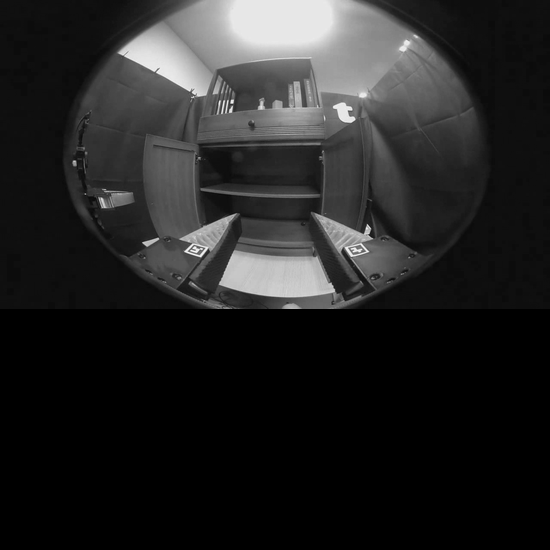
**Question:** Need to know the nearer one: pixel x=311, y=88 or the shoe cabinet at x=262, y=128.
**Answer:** shoe cabinet at x=262, y=128

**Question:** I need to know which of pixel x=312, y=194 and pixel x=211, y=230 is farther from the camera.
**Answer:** pixel x=312, y=194

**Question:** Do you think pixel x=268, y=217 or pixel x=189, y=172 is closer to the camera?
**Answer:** pixel x=189, y=172

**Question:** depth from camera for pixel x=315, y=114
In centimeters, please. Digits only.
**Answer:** 51.0

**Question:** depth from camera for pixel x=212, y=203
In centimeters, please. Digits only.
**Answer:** 64.6

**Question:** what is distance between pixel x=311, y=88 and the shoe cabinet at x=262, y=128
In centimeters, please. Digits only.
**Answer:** 42.5

